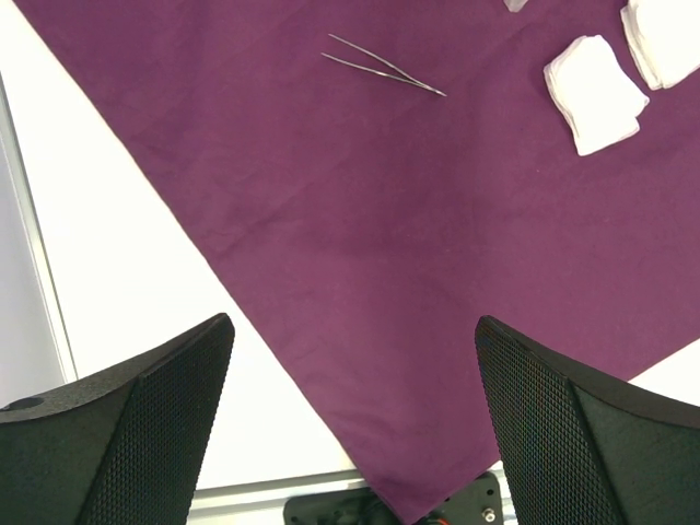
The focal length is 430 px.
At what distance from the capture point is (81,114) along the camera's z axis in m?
0.337

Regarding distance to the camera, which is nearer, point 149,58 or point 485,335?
point 485,335

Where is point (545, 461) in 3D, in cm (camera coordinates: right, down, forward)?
(4.2, 4.4, 9.5)

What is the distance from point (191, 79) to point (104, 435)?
0.324 meters

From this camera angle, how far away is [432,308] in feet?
1.193

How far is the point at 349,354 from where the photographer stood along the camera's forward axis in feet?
1.209

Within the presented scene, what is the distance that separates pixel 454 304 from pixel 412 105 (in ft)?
0.547

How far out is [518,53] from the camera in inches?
13.05

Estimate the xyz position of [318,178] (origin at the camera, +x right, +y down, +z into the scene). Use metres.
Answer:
(-0.031, -0.070, 0.346)

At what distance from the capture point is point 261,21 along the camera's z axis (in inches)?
12.84

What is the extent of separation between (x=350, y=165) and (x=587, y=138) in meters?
0.190

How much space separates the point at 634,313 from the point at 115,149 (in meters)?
0.457

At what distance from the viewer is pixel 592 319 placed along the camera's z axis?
36.7cm

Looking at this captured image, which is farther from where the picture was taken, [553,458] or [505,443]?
[505,443]

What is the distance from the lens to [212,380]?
128 mm

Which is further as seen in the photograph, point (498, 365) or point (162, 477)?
point (498, 365)

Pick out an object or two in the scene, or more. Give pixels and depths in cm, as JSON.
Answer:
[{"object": "tweezers", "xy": [427, 88], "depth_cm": 33.4}]

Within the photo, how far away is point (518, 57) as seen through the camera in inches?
13.07
